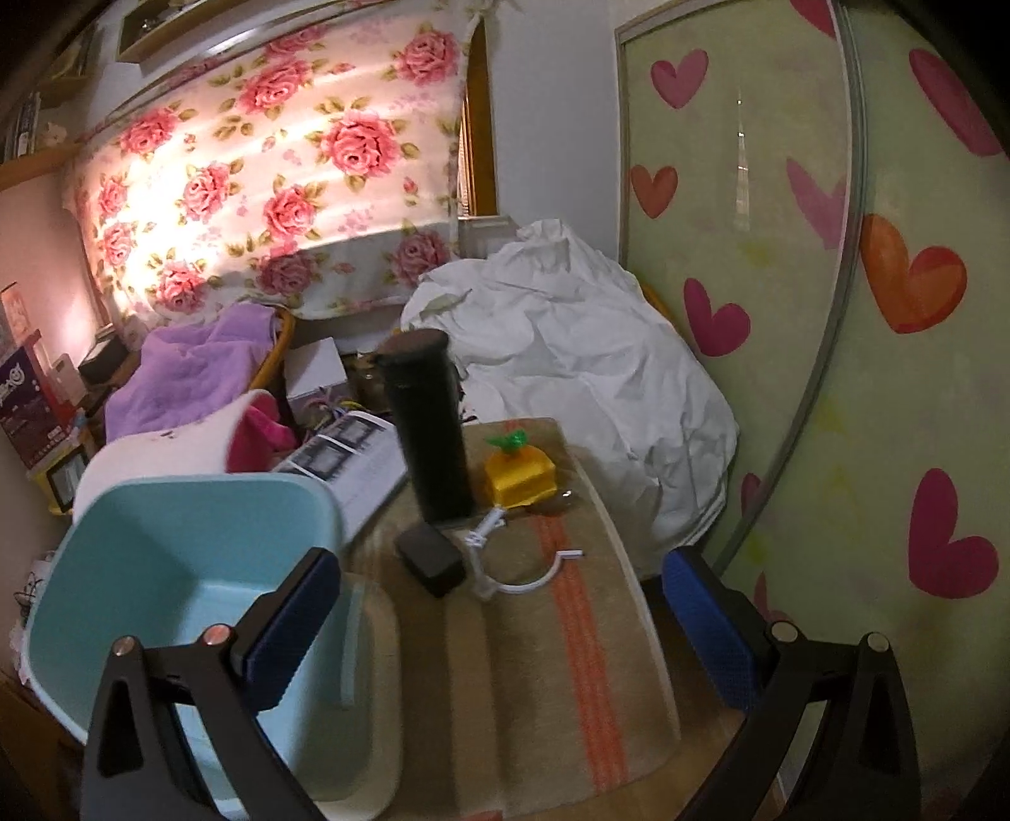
1. Pulling a blind down over this picture from the top, which disappears first: the white plastic C-shaped clip or the tall black cylindrical flask? Return JSON.
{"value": "the tall black cylindrical flask"}
2. In a NumPy image array indexed as img[row, col] with row 0 at the top, is the row index of the white plastic C-shaped clip larger than that of the tall black cylindrical flask? Return JSON.
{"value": "yes"}
